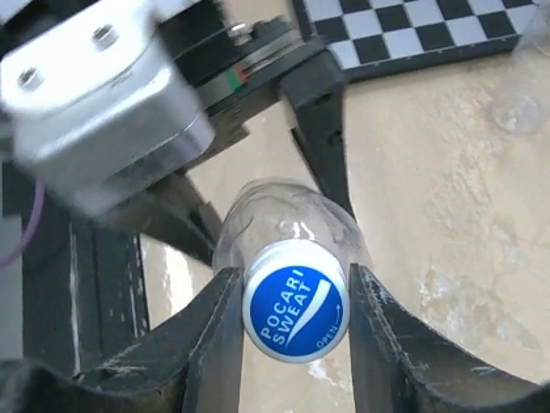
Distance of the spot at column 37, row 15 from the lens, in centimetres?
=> 42.9 centimetres.
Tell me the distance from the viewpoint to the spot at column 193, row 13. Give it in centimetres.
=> 11.8 centimetres.
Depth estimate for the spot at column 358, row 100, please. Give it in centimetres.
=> 54.9 centimetres.
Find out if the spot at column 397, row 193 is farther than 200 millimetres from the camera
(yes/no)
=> Yes.
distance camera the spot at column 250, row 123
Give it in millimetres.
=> 546 millimetres.
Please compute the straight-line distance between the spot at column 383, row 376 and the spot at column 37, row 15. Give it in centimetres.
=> 45.1 centimetres.
